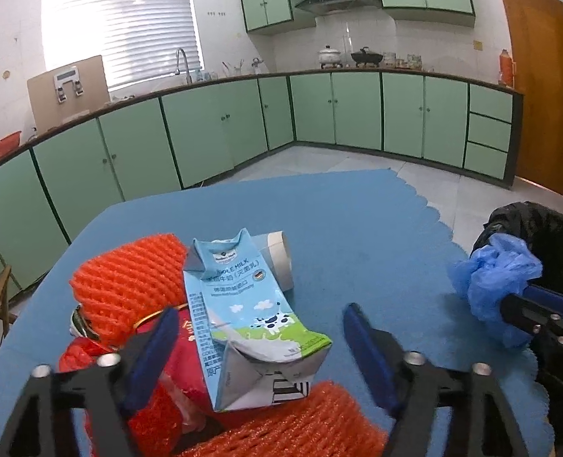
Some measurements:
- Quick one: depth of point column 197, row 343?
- I'd say 11.9 centimetres.
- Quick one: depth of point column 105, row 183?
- I'd say 123.1 centimetres.
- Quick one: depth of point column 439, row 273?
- I'd say 21.1 centimetres.
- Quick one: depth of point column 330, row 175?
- I'd say 42.8 centimetres.
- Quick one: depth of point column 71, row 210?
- I'd say 109.3 centimetres.
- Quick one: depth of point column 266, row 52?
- I'd say 246.8 centimetres.
